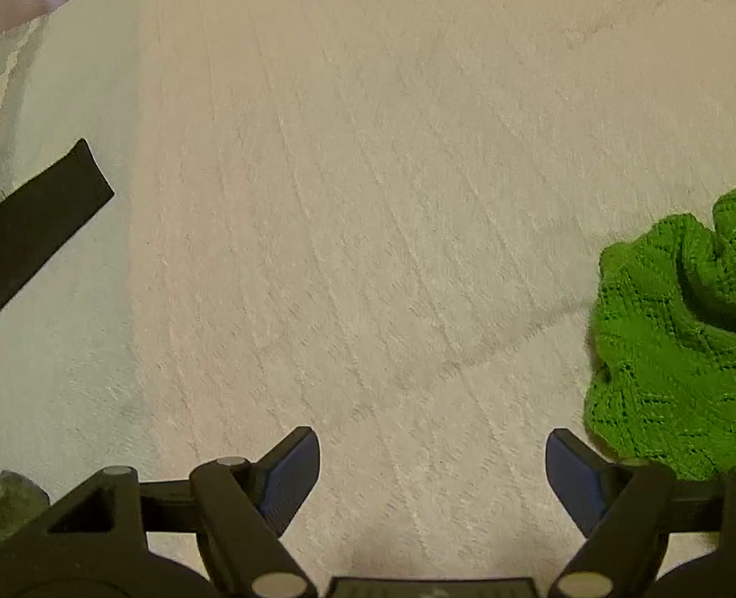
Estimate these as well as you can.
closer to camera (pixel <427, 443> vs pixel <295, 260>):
Pixel <427, 443>.
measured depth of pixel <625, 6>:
505 mm.
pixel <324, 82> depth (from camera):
508 mm.
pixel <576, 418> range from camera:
314 mm.
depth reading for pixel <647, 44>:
474 mm.
